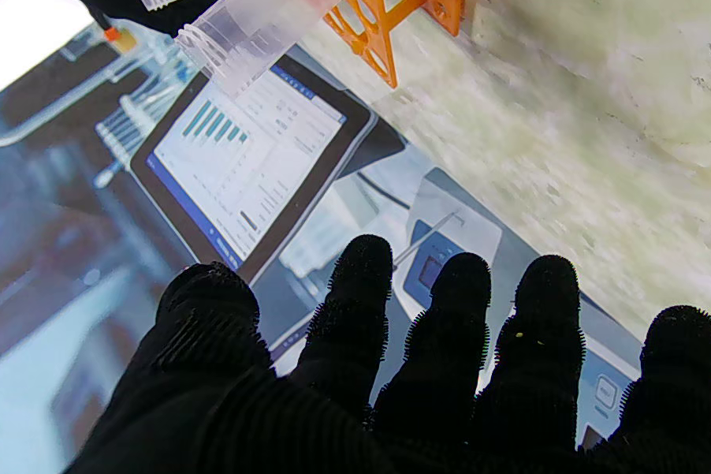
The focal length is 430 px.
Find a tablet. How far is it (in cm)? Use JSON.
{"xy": [236, 162], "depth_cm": 76.4}
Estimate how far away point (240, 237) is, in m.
0.708
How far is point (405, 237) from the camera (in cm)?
65.0
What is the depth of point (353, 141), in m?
0.733
